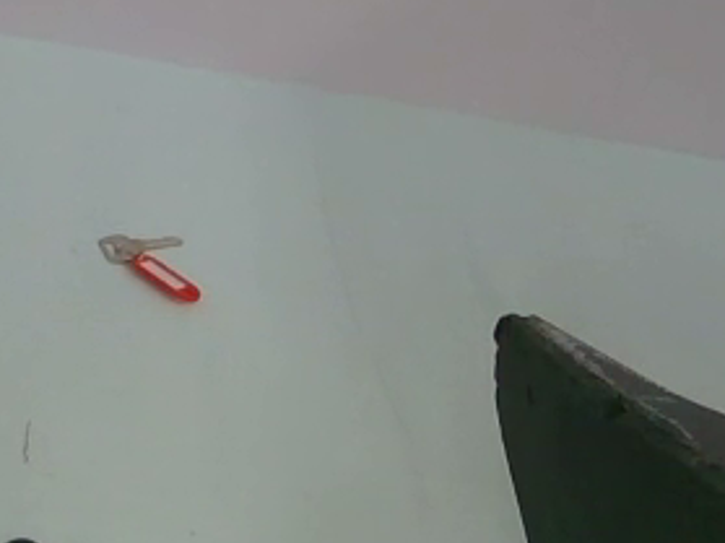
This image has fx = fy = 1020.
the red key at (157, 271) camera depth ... 58.9 centimeters
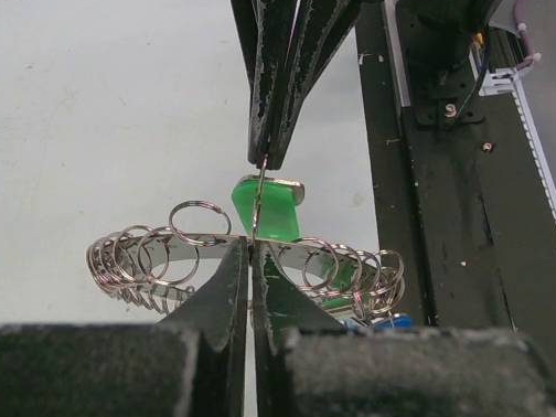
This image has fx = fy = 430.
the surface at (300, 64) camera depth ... 12.9 centimeters
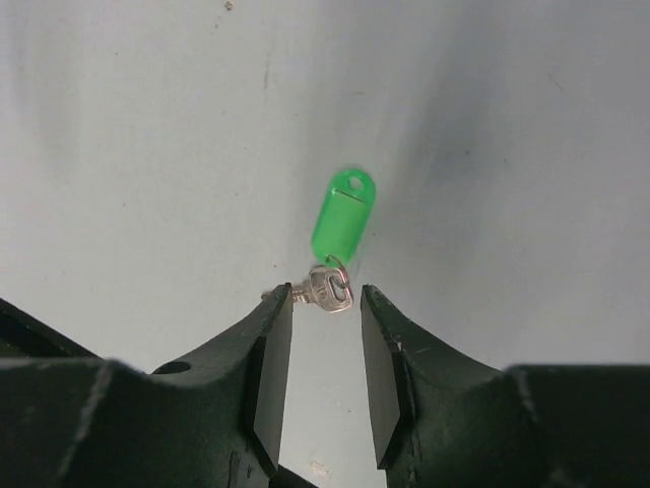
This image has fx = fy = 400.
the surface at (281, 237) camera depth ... 20.5 centimeters
